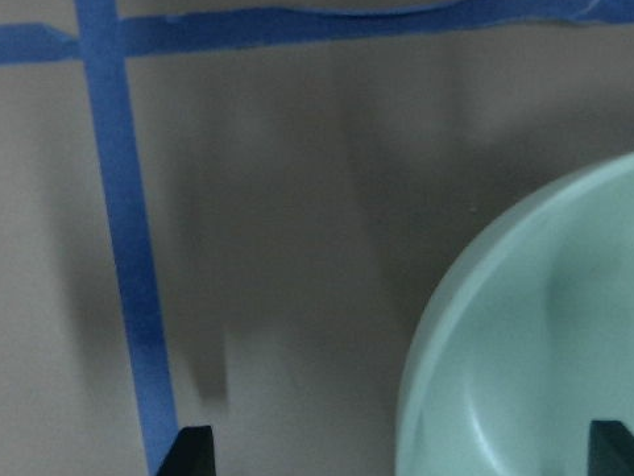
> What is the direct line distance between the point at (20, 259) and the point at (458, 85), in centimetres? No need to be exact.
Roughly 13cm.
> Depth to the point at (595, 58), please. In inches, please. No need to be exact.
Maybe 7in.
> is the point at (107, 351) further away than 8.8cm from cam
Yep.
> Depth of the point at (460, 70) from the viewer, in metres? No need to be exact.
Somewhere near 0.17m.
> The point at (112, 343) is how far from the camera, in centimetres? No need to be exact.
17cm, roughly.
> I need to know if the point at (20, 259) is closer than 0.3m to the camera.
Yep.
